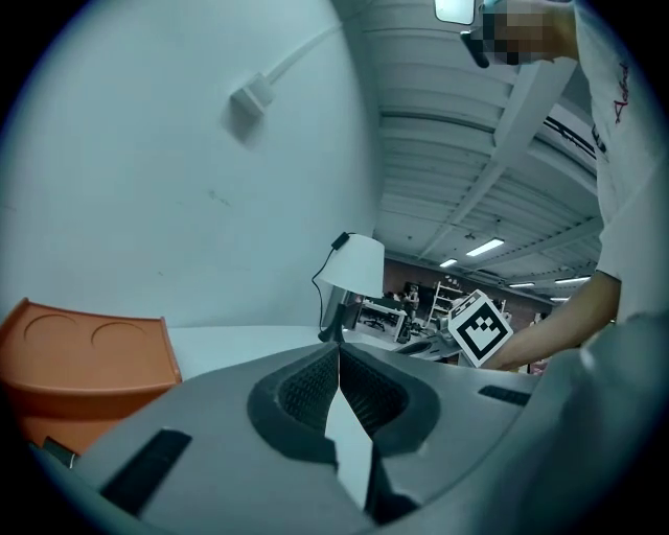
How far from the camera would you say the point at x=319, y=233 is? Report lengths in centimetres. 77.5 centimetres
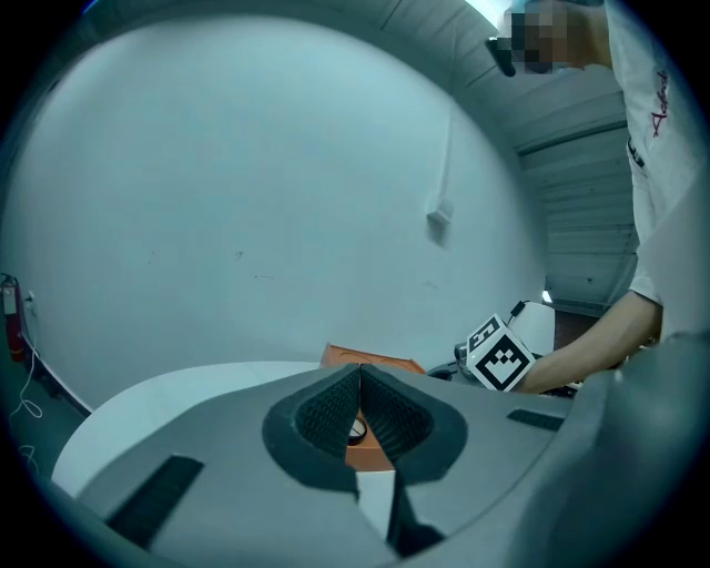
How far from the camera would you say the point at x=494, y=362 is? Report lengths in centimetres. 15.2 centimetres
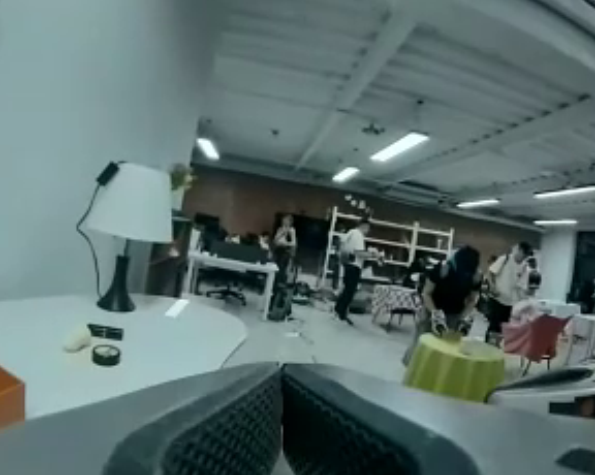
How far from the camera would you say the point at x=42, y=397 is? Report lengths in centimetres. 31.5 centimetres
